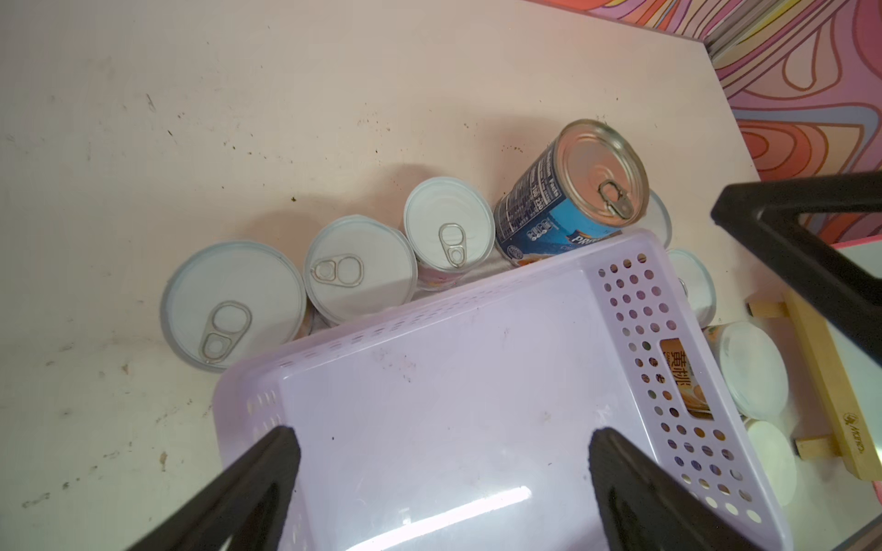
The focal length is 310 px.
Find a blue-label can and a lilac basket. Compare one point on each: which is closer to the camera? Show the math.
Blue-label can: at (563, 205), depth ~ 22.5 cm
Lilac basket: at (635, 334), depth ~ 30.4 cm
Compare the depths: 22.5 < 30.4
Closer: blue-label can
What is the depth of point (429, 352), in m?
0.27
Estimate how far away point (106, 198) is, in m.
0.23
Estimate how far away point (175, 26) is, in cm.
27.8
